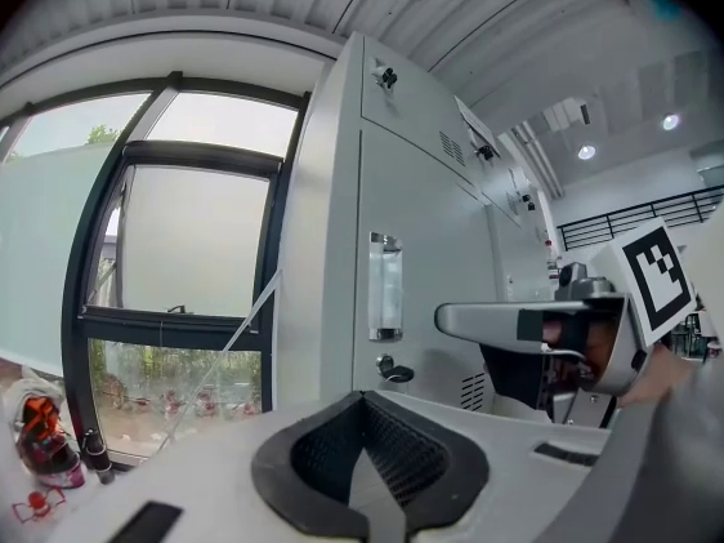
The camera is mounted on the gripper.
- the handle at (385, 285) max extent: 10.7 cm
